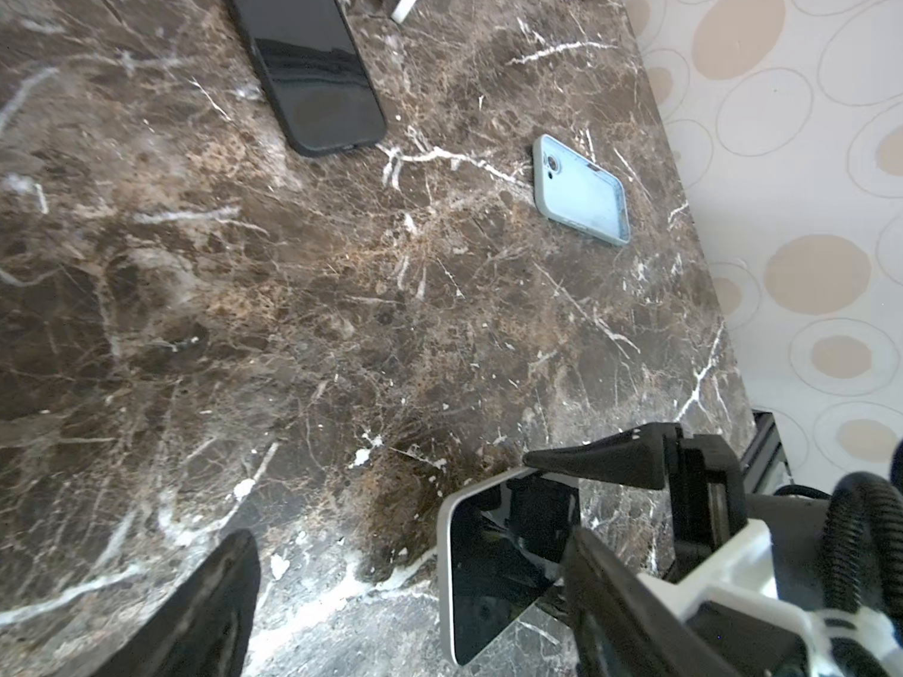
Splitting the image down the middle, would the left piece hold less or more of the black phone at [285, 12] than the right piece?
more
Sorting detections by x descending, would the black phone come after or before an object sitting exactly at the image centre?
after
